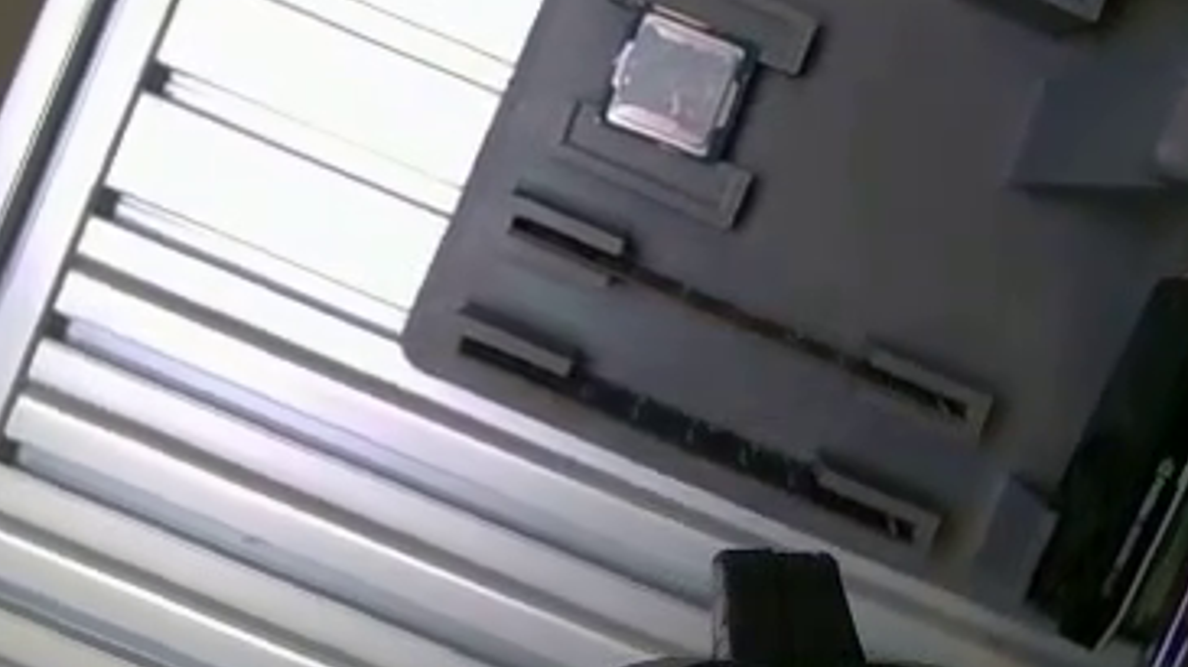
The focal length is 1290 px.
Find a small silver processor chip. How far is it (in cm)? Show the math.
Position in the image: (678, 76)
Edges: (615, 59), (733, 106)
Span in pixels = √((733 − 615)² + (106 − 59)²) = 127 px
Physical span ≈ 3.5 cm
Depth = focal length × physical span ÷ span in pixels = 1290 × 3.5 ÷ 127 = 35.6 cm
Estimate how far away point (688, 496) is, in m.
0.377
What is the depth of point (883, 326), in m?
0.370
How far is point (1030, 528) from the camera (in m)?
0.356
